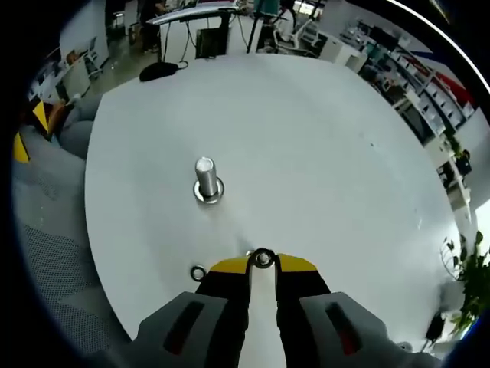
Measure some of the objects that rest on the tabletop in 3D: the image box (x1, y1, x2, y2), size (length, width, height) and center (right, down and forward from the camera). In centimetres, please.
- silver metal bolt: [194, 157, 224, 204], [3.5, 2.6, 6.8], [-4.0, 0.1, 16.9] cm

